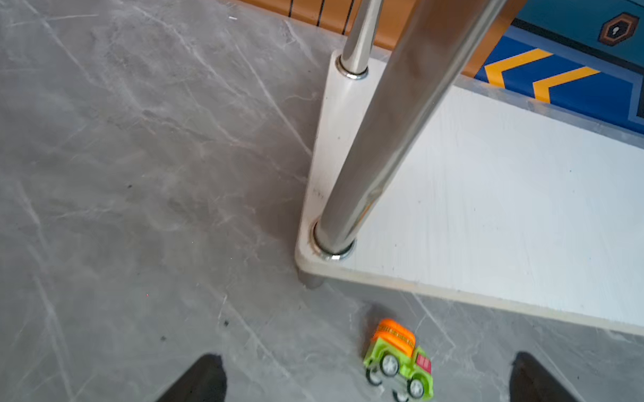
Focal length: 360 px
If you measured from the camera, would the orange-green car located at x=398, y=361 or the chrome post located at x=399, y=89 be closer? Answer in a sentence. The chrome post is nearer the lens.
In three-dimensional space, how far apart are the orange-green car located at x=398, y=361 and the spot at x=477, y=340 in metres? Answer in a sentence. I get 0.090 meters.
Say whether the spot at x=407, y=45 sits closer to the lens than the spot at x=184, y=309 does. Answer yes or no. yes
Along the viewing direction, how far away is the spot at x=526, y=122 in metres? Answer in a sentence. I'd estimate 0.337 meters.
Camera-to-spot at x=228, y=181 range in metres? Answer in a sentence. The camera is 0.312 meters from the spot at x=228, y=181.
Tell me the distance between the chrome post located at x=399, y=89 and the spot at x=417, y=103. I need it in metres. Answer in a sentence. I get 0.008 meters.
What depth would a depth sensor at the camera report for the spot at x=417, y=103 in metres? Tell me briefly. About 0.118 meters from the camera.
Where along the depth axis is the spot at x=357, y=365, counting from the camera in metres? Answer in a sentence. Its depth is about 0.266 meters.
